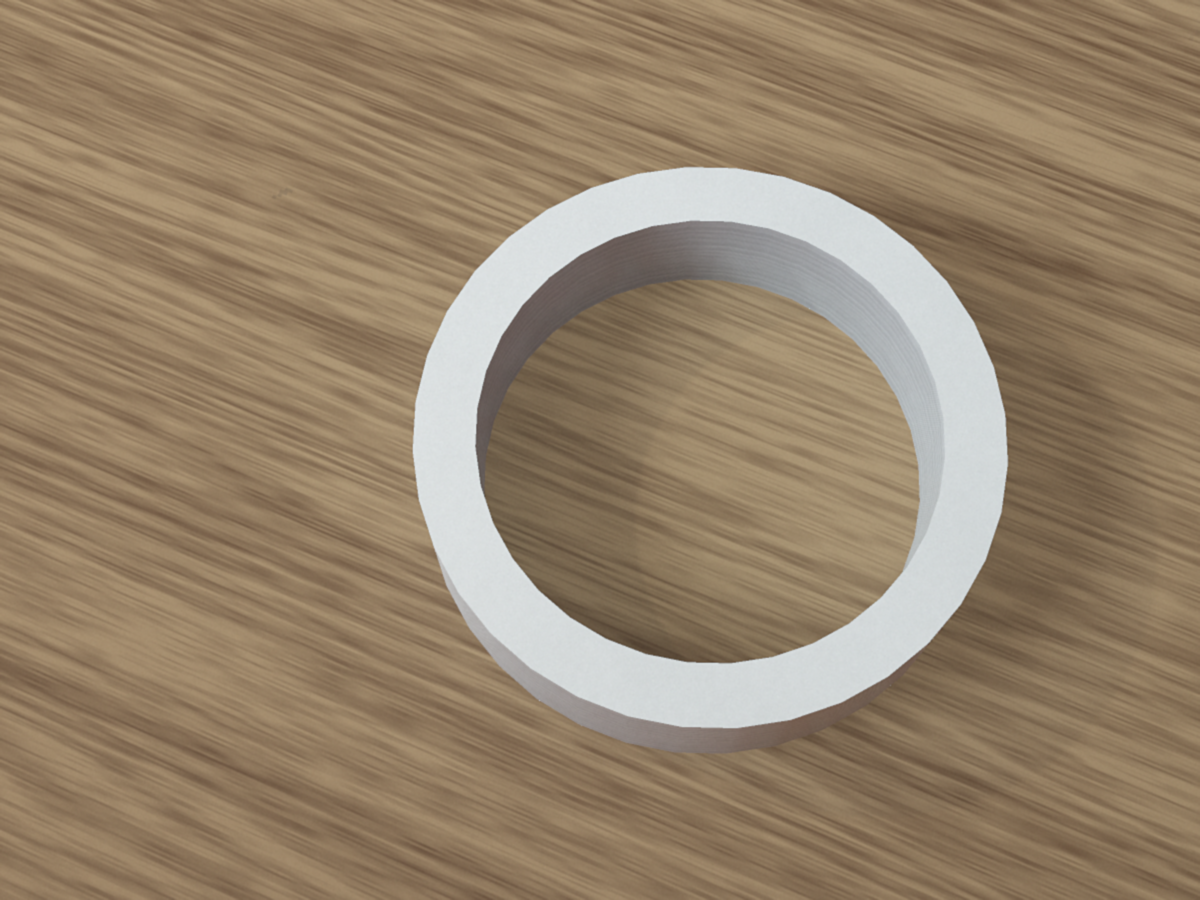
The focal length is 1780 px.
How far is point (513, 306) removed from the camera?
0.295 meters

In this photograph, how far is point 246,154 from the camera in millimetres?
332

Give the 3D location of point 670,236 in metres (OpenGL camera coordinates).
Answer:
(0.012, 0.037, -0.305)

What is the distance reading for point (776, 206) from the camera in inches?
11.86

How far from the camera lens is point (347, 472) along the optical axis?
1.021 ft

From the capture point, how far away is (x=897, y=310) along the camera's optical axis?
0.295 meters

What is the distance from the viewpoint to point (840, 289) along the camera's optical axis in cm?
30.7

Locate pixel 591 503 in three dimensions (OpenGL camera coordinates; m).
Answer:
(-0.001, -0.009, -0.309)

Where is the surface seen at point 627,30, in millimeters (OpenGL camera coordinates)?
(5, 80, -340)

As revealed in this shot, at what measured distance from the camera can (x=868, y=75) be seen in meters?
0.337

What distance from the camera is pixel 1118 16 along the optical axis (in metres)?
0.341

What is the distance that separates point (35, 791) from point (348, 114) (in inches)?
5.28

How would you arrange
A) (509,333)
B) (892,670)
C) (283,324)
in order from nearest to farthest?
(892,670) → (509,333) → (283,324)

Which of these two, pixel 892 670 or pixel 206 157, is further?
pixel 206 157

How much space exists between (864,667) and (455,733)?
0.228 ft

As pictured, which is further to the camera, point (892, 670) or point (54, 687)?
point (54, 687)

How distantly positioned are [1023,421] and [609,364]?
74 mm

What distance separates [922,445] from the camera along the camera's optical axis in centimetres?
30.7

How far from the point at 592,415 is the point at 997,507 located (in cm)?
7.3

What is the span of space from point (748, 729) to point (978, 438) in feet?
0.198

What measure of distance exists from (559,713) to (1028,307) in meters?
0.112

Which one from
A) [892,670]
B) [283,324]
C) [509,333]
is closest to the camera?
[892,670]

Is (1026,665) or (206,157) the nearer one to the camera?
(1026,665)
